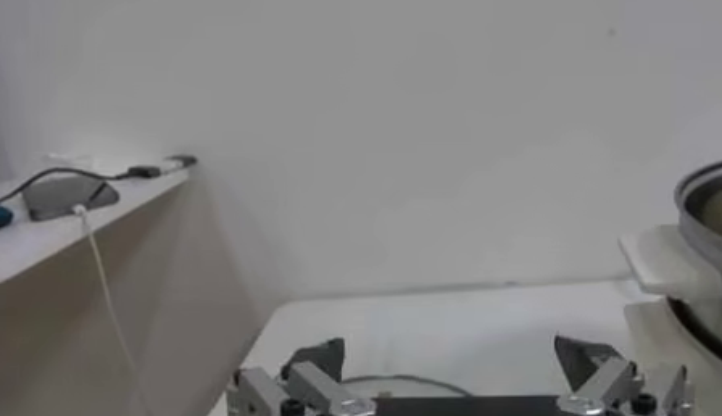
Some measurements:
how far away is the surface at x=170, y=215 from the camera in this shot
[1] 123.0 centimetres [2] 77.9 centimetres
2
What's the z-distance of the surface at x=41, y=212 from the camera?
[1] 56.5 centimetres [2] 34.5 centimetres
1
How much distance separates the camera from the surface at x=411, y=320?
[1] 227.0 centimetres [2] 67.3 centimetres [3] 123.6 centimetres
2
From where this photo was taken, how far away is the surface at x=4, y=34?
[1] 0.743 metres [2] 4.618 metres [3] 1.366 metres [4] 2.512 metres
1
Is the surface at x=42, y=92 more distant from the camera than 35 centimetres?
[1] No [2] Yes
2
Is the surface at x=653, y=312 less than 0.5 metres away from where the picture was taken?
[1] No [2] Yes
2
